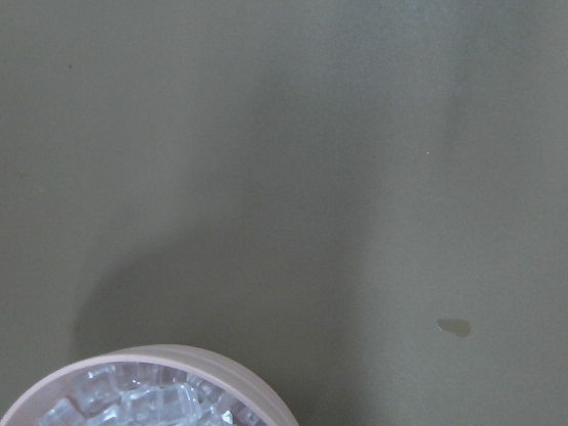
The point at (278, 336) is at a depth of 0.336 meters.
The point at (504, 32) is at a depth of 0.297 meters.
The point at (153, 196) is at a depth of 0.345 meters.
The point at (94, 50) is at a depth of 0.345 meters.
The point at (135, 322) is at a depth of 0.354 meters.
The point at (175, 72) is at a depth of 0.336 meters.
